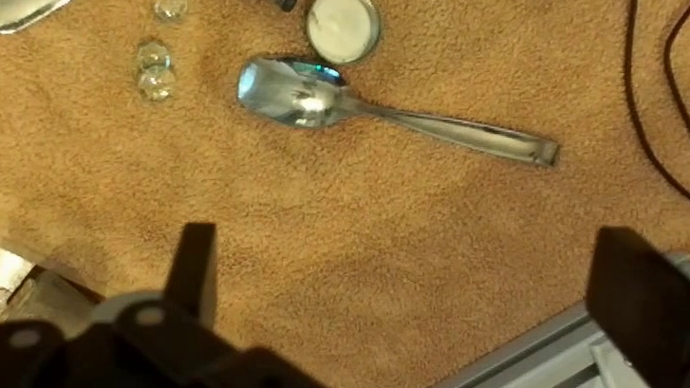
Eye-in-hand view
the point at 270,124 depth from viewpoint (centimetres) = 39
the point at 471,121 depth from viewpoint (centimetres) = 42
the point at 686,226 depth from viewpoint (centimetres) = 49
the point at 158,215 depth from viewpoint (centimetres) = 38
the point at 308,326 depth from viewpoint (centimetres) = 41
the point at 178,61 depth from viewpoint (centimetres) = 37
